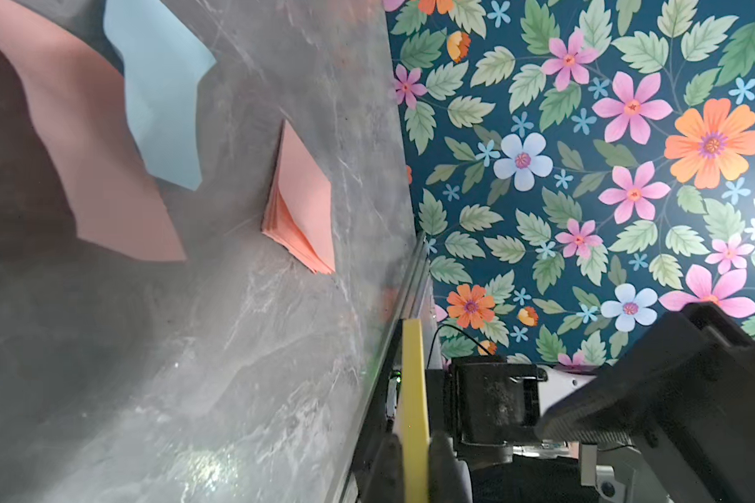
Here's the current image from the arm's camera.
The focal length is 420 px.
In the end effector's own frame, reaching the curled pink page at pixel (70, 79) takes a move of 0.12 metres left, 0.06 metres up and 0.08 metres forward.
